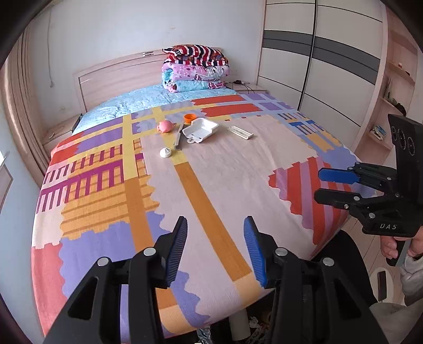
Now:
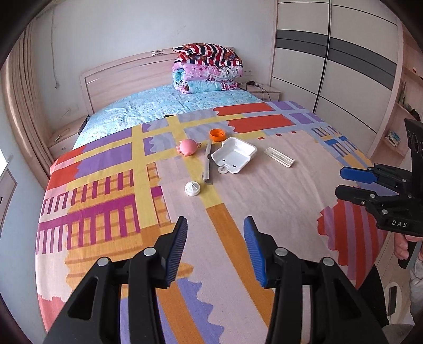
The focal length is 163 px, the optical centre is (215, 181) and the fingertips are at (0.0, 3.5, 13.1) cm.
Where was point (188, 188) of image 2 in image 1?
[162, 152]
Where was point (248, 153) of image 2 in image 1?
[211, 127]
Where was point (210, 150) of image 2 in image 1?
[182, 127]
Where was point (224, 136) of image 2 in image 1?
[195, 118]
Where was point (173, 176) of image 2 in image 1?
[152, 146]
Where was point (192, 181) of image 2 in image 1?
[165, 147]
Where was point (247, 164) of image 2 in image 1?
[210, 136]
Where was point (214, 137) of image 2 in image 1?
[187, 119]
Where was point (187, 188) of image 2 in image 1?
[161, 152]
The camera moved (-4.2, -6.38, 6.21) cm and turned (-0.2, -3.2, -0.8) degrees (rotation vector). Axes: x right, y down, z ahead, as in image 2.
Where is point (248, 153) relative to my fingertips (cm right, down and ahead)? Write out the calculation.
Match in image 1: (211, 127)
Lens distortion: small
Corrected for the turn = (211, 127) rotated by (0.2, 3.2, 0.8) degrees = (221, 126)
Shift in x = 221 - 248 = -27 px
Pixels from centre = 221 - 215 = 6 px
Depth = (focal length * move right - pixels from centre * move ahead) / shift = (163 * (-4.2) - 6 * 6.21) / (-27) = (-684.6 - 37.26) / (-27) = -721.86 / (-27) = 26.7 cm
Right of the camera = (x - centre x) * depth / focal length = (248 - 215) * 26.7 / 163 = 5.4 cm
Down from the camera = (y - centre y) * depth / focal length = (153 - 181) * 26.7 / 163 = -4.6 cm
Offset = (right, down, depth) - fingertips = (5.4, -4.6, 26.7) - (0.0, 3.5, 13.1) = (5.4, -8.1, 13.6) cm
Between the fingers? no
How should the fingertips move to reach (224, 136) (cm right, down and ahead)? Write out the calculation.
Match in image 1: (195, 118)
Lens distortion: too large to triangulate
Depth by eye ~ 30.1 cm
Right of the camera ~ 1.6 cm
Down from the camera ~ -8.6 cm
Offset = (right, down, depth) - fingertips = (1.6, -8.6, 30.1) - (0.0, 3.5, 13.1) = (1.6, -12.1, 17.0) cm
Between the fingers? no
